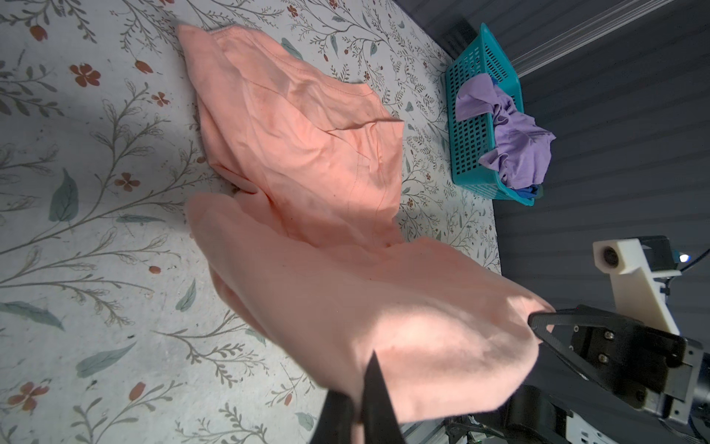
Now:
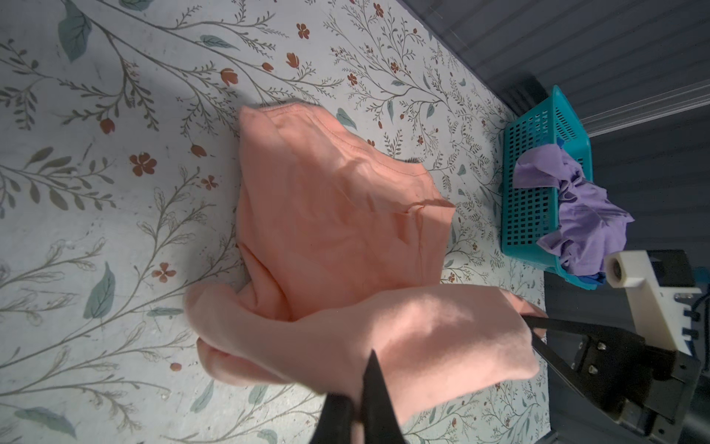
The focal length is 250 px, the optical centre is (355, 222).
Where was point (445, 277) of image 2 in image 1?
[404, 202]
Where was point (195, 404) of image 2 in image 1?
[180, 304]
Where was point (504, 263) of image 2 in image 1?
[456, 192]
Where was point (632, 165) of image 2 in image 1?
[553, 97]
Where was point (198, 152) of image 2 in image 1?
[143, 68]
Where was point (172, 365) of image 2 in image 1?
[151, 268]
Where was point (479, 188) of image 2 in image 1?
[427, 125]
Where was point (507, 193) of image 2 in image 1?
[452, 129]
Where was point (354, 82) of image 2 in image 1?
[295, 14]
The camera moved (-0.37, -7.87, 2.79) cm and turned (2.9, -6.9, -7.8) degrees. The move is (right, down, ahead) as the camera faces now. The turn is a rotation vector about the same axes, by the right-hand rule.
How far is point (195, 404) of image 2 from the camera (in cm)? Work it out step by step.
In image 1: (180, 304)
Lens distortion: small, but non-square pixels can throw off triangulation
Estimated depth ≈ 19.8 cm
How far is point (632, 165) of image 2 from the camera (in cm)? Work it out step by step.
In image 1: (553, 97)
Lens distortion: small, but non-square pixels can throw off triangulation
Estimated depth ≈ 59.3 cm
